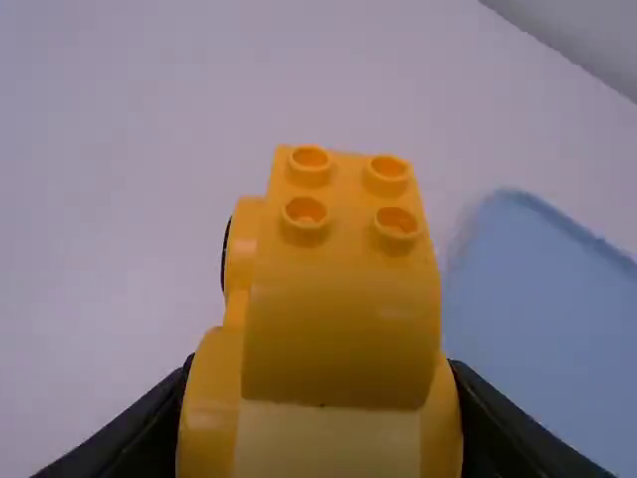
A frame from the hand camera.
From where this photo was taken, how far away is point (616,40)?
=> About 33 centimetres
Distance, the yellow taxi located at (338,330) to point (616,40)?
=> About 41 centimetres
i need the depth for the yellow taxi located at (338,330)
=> About 6 centimetres
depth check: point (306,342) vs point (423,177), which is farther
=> Point (423,177)
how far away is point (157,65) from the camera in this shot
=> About 27 centimetres
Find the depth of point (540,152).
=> About 31 centimetres
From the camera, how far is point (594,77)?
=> About 34 centimetres
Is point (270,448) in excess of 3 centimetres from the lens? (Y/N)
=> Y
